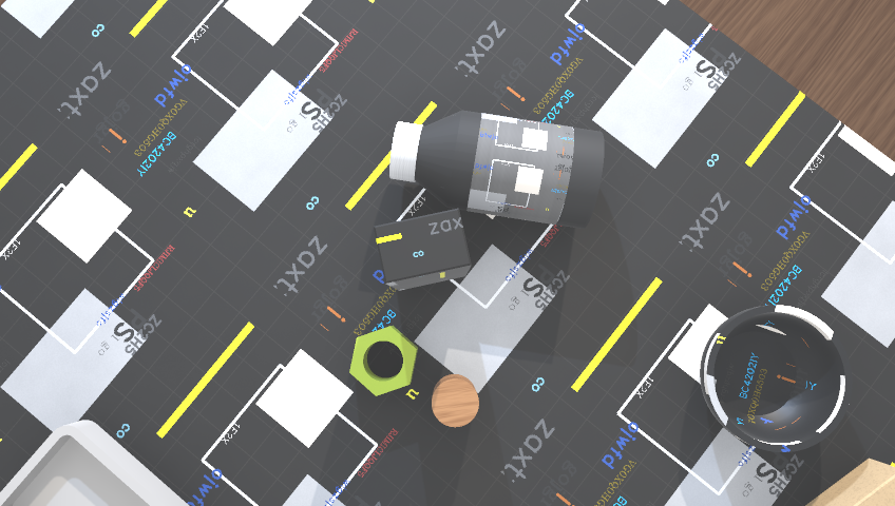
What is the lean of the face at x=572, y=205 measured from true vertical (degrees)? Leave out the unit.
45
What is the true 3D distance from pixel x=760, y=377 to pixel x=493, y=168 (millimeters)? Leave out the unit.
187
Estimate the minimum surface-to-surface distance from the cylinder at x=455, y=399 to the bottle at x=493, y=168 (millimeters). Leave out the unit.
86
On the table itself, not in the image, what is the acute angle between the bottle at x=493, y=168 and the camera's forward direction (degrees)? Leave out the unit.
83
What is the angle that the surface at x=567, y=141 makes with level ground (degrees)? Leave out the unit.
28
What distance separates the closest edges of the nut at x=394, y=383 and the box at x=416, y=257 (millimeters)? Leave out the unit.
19
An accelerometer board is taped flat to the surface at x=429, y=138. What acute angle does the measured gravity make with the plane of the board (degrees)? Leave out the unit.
54
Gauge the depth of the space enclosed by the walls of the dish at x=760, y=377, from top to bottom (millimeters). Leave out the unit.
26
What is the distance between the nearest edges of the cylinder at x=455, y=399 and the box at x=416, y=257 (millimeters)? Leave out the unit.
51
